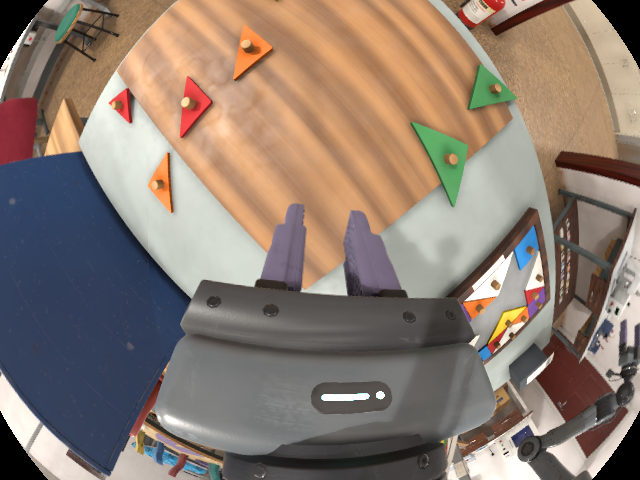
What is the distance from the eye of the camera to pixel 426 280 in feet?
0.919

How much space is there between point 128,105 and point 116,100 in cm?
3.7

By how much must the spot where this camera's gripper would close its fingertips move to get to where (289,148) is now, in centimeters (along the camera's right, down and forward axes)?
(-3.5, -8.5, 6.1)

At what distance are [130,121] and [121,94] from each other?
51 mm

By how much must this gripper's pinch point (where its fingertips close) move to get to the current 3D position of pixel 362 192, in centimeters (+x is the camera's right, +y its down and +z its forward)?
(4.3, -4.1, 7.8)

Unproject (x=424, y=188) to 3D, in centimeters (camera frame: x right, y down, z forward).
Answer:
(12.1, -6.0, 22.9)

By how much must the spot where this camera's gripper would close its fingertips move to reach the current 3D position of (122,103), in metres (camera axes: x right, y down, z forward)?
(-0.283, -0.182, 0.021)

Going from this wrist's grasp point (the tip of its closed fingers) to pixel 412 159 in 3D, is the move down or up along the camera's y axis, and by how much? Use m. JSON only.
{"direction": "up", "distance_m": 0.079}

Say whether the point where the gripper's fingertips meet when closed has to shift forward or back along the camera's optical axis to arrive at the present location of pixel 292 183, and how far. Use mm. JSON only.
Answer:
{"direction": "forward", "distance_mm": 74}

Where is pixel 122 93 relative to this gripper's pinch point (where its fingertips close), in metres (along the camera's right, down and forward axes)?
(-0.282, -0.196, 0.013)

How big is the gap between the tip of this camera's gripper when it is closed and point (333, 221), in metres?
0.090

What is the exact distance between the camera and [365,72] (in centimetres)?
18.5

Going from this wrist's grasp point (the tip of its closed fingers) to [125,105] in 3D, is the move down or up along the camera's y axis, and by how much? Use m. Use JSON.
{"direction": "up", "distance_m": 0.177}

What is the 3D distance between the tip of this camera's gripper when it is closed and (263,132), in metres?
0.132

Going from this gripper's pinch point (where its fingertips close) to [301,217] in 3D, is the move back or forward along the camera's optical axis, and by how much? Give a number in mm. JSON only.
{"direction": "back", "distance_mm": 25}

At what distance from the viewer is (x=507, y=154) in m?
0.217

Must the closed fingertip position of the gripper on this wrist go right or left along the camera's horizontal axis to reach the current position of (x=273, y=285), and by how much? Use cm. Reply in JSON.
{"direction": "left", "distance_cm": 2.1}

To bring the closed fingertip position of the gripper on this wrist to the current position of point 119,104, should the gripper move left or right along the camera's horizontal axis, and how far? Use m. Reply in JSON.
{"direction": "left", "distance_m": 0.283}

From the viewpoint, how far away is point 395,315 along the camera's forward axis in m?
0.064

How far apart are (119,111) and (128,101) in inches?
0.98
